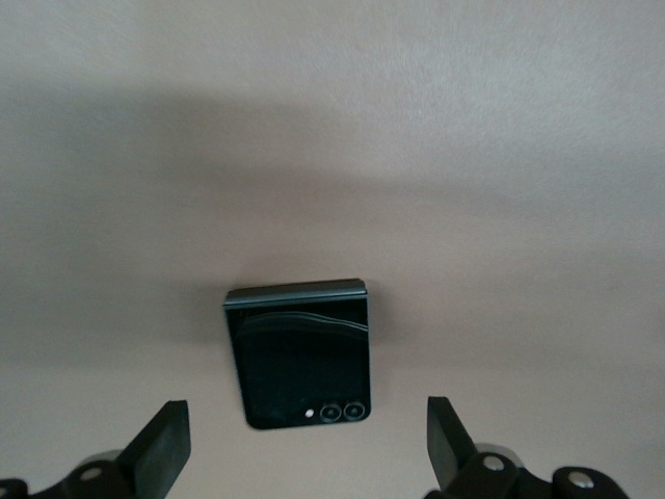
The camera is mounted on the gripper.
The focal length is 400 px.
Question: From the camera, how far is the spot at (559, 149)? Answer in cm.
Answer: 20 centimetres

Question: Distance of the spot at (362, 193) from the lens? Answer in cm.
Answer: 20 centimetres

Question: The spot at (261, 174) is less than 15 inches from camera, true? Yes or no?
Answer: Yes

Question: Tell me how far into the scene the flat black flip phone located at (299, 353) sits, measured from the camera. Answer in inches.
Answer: 8 inches

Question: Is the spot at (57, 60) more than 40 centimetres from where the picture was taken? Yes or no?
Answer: No

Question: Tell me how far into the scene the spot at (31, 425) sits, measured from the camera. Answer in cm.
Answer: 23 centimetres

